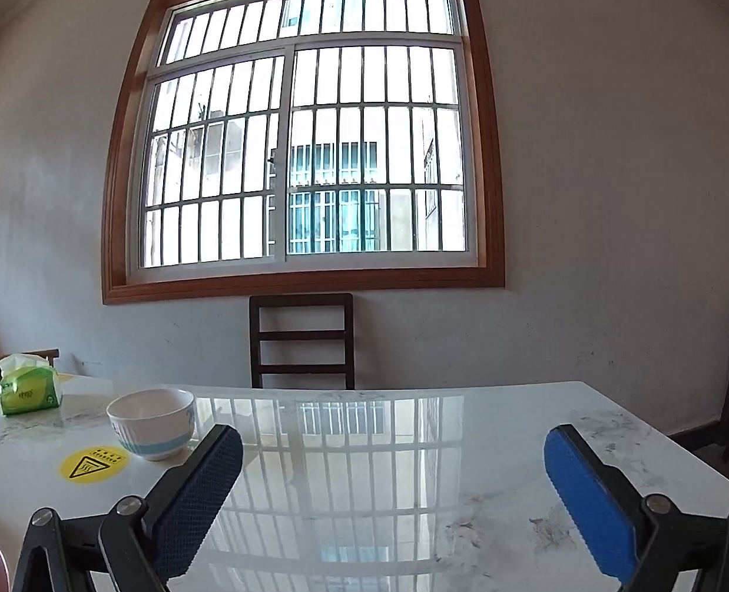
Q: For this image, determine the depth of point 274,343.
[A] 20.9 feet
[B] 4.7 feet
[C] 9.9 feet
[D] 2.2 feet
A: [B]
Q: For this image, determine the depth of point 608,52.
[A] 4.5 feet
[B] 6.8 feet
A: [A]
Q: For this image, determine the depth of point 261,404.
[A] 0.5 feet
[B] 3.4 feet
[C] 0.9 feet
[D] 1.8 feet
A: [D]
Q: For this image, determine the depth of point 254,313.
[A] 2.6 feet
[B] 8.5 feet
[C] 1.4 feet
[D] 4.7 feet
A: [D]
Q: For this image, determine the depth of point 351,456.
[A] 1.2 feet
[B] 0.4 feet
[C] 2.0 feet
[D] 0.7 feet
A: [A]
